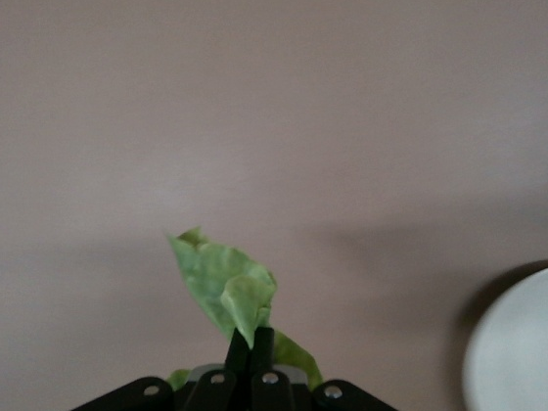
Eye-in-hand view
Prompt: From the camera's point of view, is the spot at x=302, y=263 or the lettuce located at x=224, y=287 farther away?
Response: spot at x=302, y=263

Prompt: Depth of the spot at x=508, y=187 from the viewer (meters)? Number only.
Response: 0.326

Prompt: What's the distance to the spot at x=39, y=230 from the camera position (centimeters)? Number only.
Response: 41.4

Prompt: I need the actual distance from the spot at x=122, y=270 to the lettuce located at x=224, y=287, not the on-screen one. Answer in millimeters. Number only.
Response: 279

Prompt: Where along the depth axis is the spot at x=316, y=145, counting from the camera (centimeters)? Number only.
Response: 35.6

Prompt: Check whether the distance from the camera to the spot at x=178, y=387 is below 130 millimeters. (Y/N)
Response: N

